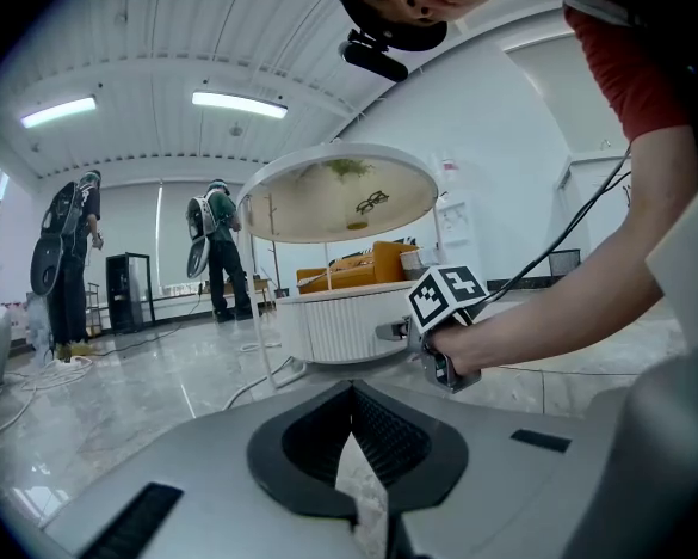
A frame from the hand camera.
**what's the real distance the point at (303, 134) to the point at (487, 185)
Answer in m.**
approx 3.21 m

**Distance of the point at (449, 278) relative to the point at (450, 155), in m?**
1.91 m

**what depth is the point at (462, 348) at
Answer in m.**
Depth: 0.20 m.

